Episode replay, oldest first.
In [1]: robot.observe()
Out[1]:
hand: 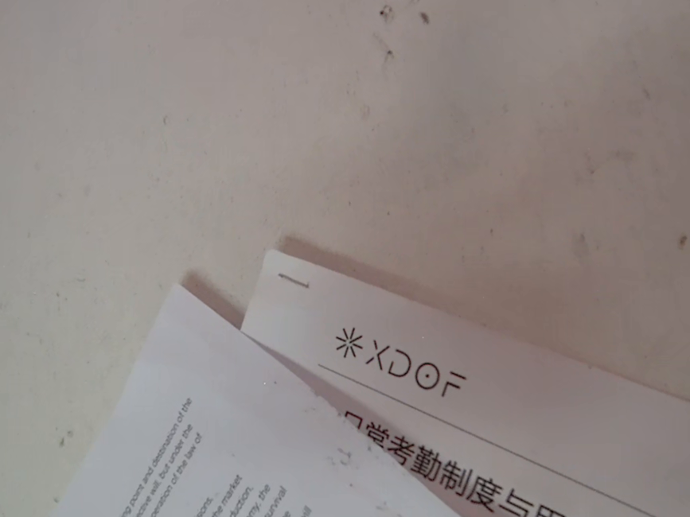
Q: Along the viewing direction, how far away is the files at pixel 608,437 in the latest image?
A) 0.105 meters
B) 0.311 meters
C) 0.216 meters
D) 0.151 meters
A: D
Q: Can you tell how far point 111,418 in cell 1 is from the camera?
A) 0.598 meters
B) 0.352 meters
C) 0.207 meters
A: C
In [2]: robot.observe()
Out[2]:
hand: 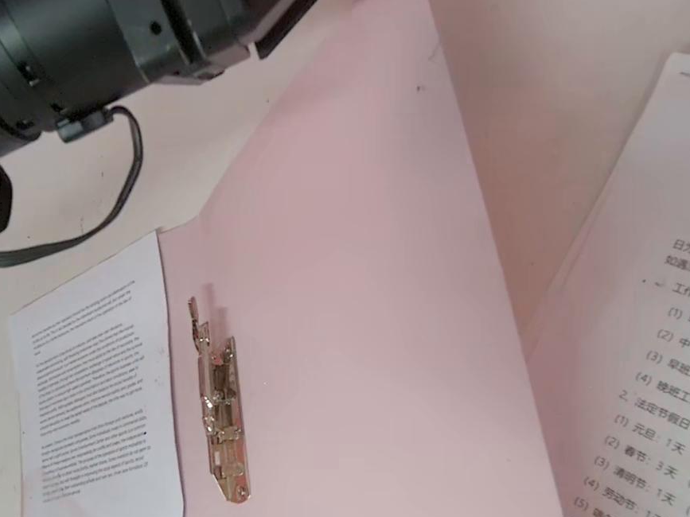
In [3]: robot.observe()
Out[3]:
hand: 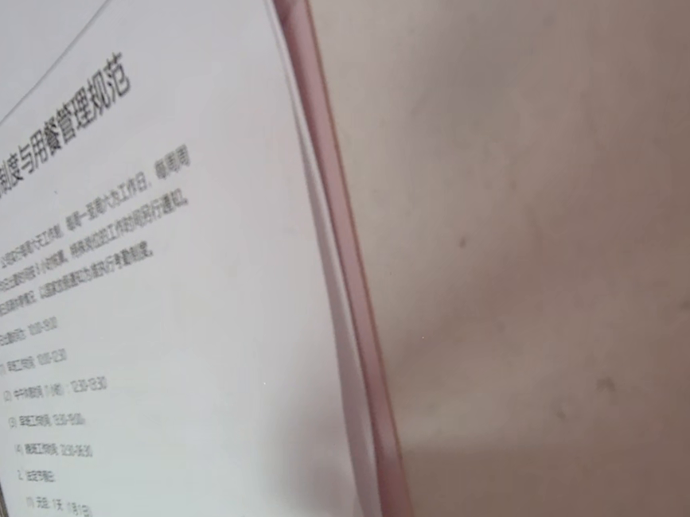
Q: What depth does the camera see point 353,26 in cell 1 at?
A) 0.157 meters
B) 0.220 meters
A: B
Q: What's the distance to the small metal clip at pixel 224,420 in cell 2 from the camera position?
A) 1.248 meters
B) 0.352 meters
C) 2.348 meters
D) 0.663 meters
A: B
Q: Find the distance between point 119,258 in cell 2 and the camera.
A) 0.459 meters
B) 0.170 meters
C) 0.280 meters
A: A
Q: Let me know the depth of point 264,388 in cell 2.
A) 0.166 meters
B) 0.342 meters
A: B
